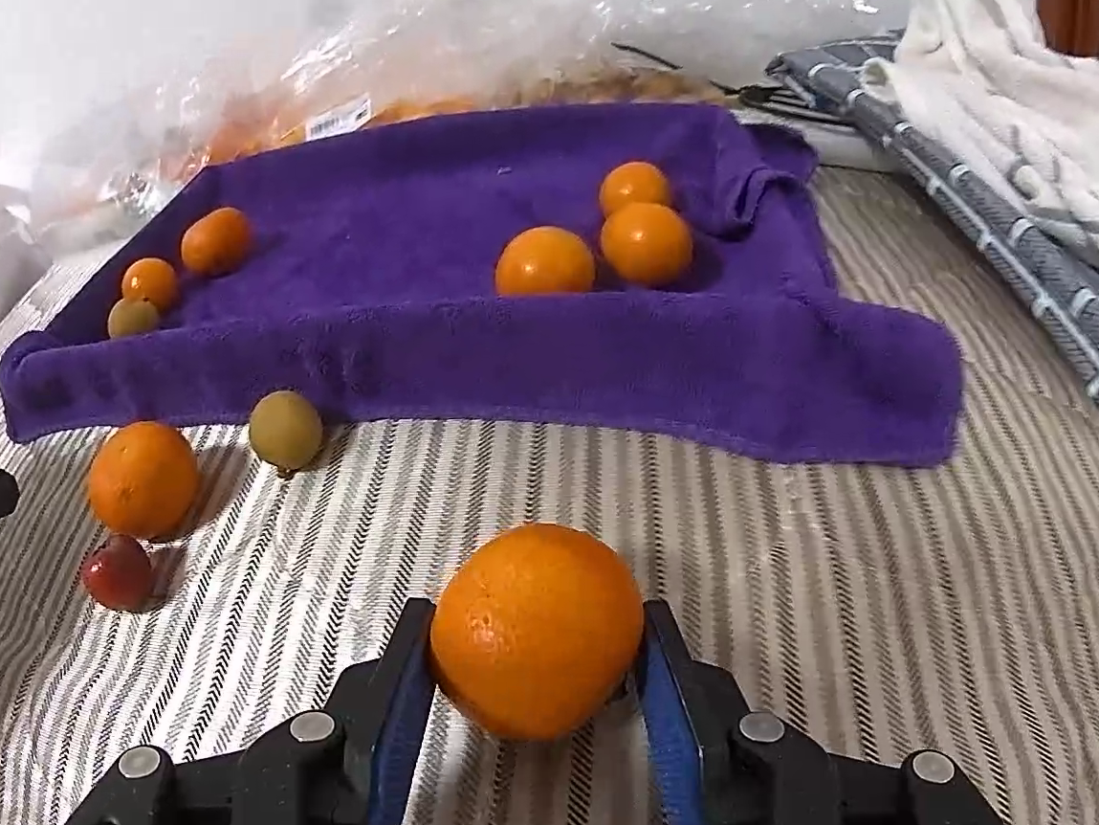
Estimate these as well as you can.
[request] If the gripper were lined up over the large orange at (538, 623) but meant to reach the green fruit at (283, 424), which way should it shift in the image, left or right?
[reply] Left
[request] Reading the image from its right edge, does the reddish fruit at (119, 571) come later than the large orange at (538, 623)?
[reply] Yes
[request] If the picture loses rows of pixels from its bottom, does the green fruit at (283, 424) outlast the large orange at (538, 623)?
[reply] Yes
